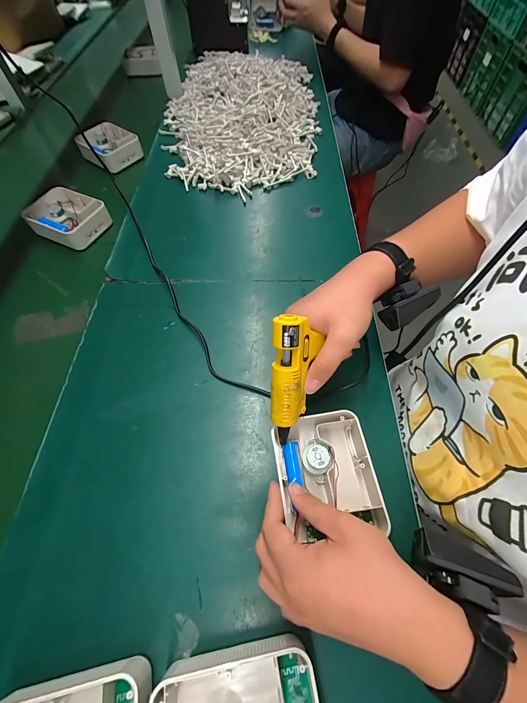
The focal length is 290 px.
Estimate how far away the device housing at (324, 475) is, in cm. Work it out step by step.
Opposite edges: (301, 416), (321, 539)
Real size ≈ 13.4 cm
Size in the image = √((321 - 301)² + (539 - 416)²) = 125 px
Depth = focal length × real size / size in the image = 290 × 13.4 / 125 = 31.1 cm
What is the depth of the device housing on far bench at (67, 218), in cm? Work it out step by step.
Opposite edges: (32, 203), (104, 232)
Real size ≈ 14.7 cm
Size in the image = √((104 - 32)² + (232 - 203)²) = 78 px
Depth = focal length × real size / size in the image = 290 × 14.7 / 78 = 54.7 cm
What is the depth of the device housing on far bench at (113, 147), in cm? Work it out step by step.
Opposite edges: (87, 160), (133, 133)
Real size ≈ 12.3 cm
Size in the image = √((133 - 87)² + (160 - 133)²) = 53 px
Depth = focal length × real size / size in the image = 290 × 12.3 / 53 = 67.3 cm
